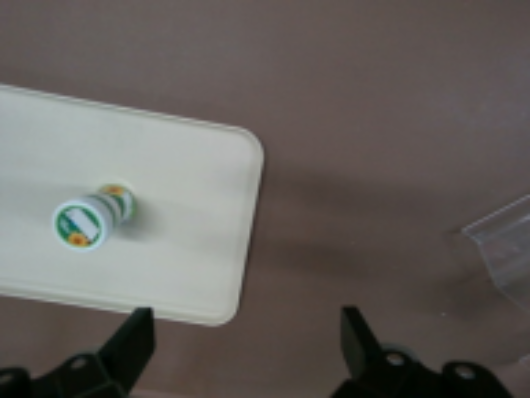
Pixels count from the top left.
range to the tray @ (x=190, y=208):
40.1 cm
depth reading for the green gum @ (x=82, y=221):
31.4 cm
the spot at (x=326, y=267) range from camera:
42.8 cm
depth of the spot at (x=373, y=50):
35.8 cm
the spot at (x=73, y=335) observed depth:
44.9 cm
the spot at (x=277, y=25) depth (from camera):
35.0 cm
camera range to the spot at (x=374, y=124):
37.9 cm
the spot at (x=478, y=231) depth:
41.7 cm
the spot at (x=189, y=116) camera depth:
37.4 cm
